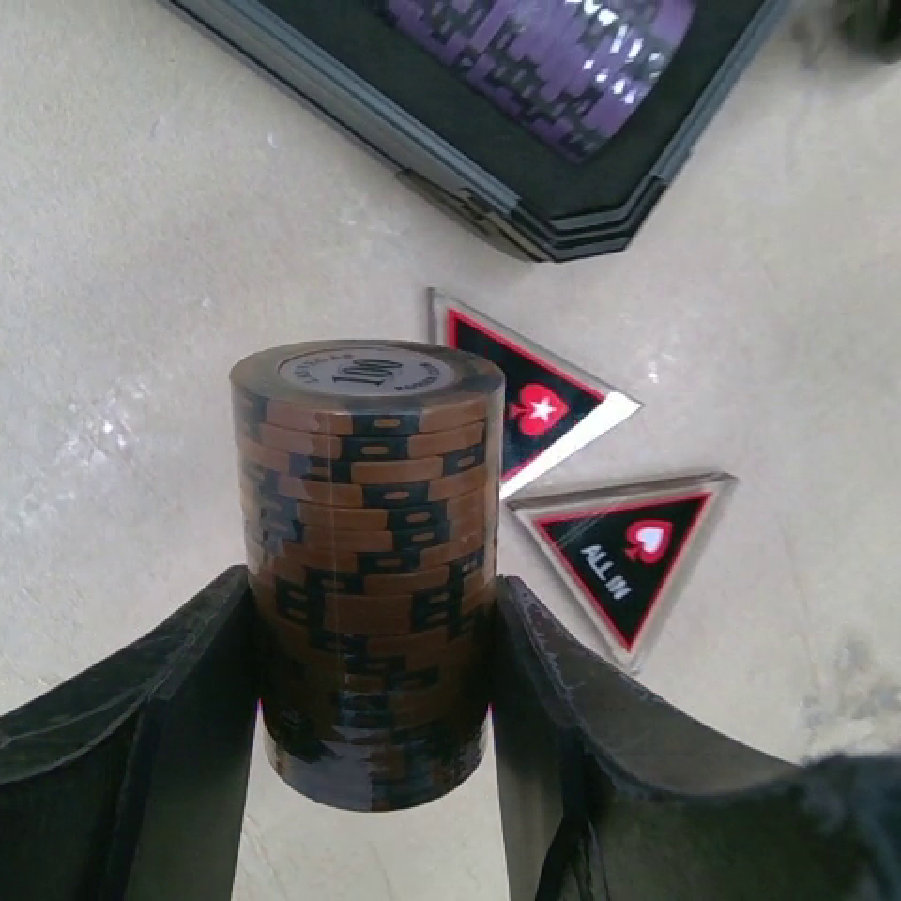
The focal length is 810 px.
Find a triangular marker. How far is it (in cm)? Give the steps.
Location: (622, 534)
Edge pixels: (569, 589), (730, 477)
Size in pixels = sqrt((730 - 569)**2 + (589 - 477)**2) = 196 px
Actual size ~ 6.0 cm
Distance = focal length * actual size / size in pixels = 810 * 6.0 / 196 = 24.8 cm
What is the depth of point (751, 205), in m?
0.23
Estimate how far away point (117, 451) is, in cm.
22.2
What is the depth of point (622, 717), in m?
0.08
